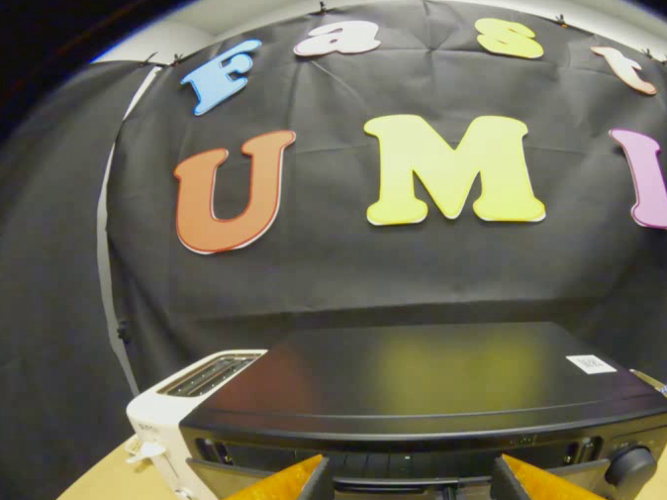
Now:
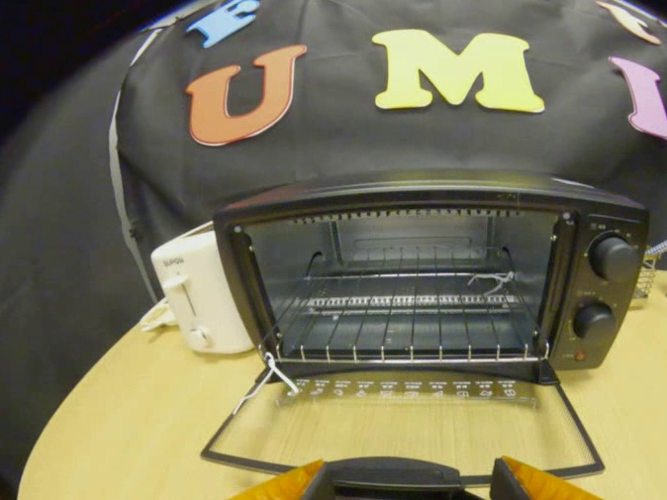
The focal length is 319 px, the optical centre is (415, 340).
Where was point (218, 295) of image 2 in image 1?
[198, 472]
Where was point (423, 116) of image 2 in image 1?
[417, 234]
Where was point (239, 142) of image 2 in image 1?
[226, 253]
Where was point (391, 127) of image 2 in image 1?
[384, 248]
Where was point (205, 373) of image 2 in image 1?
out of view
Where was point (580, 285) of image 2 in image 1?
out of view
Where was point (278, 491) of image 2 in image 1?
on the gripper
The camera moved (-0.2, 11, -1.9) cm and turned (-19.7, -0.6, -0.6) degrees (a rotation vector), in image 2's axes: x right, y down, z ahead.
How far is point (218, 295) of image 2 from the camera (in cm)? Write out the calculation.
Match in image 1: (198, 472)
Lens distortion: too large to triangulate
Depth: about 27.8 cm
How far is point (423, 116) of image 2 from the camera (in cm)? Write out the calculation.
Match in image 1: (417, 234)
Lens distortion: too large to triangulate
Depth: about 47.0 cm
